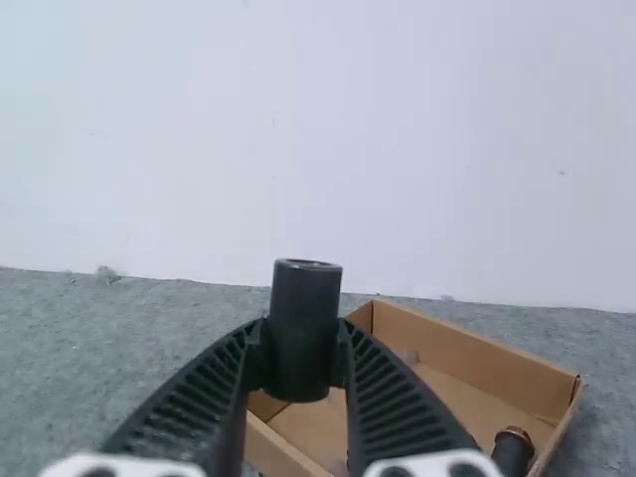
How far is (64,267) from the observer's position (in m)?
0.564

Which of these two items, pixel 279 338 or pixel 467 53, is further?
pixel 467 53

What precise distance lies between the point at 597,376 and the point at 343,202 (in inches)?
9.61

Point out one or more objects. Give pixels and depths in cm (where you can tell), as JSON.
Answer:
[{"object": "black sleeve", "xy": [306, 299]}, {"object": "white wall", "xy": [319, 118], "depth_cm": 40.2}]

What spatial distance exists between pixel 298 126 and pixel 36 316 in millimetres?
336

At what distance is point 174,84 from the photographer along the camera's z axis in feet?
1.400

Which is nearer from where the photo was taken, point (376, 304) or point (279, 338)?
point (279, 338)

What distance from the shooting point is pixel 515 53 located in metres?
0.344

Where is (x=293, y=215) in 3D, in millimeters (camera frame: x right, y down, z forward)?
(-20, -20, 447)

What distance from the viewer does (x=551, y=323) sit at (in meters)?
0.394

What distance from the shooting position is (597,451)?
0.873 ft

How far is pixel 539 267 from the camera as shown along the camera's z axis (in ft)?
1.343

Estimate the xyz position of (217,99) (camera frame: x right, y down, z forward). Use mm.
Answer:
(-91, -126, 421)

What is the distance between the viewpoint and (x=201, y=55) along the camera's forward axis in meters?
0.407

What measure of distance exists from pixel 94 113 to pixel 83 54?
2.25 inches

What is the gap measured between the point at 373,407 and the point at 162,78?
0.414 m

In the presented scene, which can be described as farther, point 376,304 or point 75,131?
point 75,131

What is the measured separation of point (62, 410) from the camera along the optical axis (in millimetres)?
328
